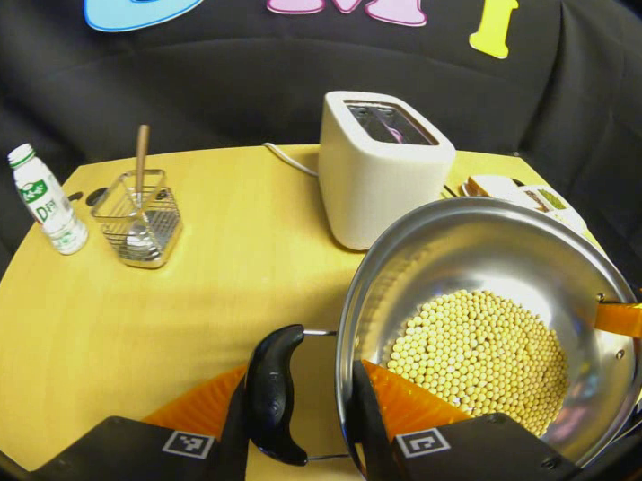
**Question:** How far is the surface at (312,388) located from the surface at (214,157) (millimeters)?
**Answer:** Best guess: 496 millimeters.

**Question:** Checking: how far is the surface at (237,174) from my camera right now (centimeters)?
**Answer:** Depth: 48.6 centimeters.

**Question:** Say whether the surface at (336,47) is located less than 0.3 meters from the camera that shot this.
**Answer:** Nope.

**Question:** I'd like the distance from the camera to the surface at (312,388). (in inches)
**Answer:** It's roughly 9.6 inches from the lens.

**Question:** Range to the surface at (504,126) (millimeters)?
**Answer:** That's 701 millimeters.

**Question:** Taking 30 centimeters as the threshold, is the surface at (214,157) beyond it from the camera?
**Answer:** Yep.

